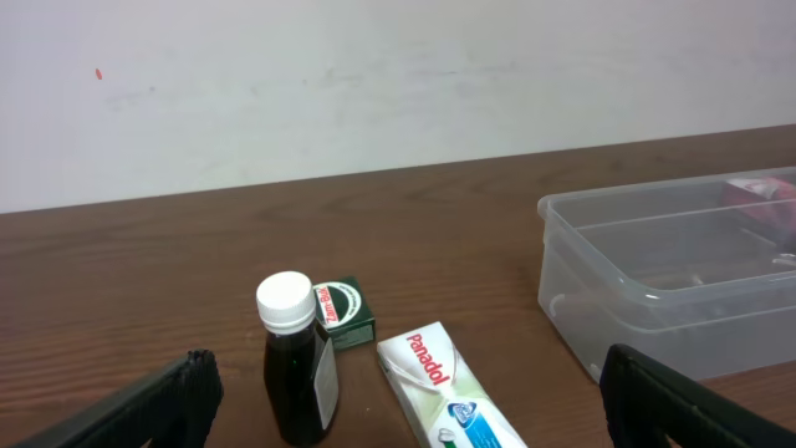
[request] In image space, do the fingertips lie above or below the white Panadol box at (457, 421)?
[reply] Above.
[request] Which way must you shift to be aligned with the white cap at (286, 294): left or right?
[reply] Left.
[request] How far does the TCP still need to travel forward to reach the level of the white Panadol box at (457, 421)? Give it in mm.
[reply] ~87 mm.
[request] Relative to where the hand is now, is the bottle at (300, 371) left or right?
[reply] Left.
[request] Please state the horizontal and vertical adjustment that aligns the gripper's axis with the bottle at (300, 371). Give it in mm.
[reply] Left by 54 mm and down by 95 mm.
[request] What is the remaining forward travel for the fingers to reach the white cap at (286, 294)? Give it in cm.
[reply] ~10.0 cm.
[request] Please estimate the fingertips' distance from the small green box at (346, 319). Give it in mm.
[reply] ~225 mm.
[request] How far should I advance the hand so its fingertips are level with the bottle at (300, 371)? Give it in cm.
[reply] ~9.1 cm.
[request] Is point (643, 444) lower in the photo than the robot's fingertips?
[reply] Yes.
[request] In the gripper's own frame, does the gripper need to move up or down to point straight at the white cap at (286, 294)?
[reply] Down.
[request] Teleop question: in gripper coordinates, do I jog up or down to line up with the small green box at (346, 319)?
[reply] Down.
